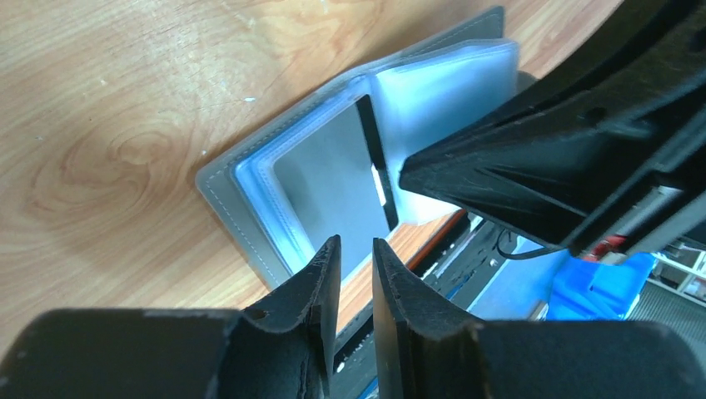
For alignment with the card holder at pixel column 300, row 186, would you move the gripper left or right?
(a) right
(b) left
Answer: (b) left
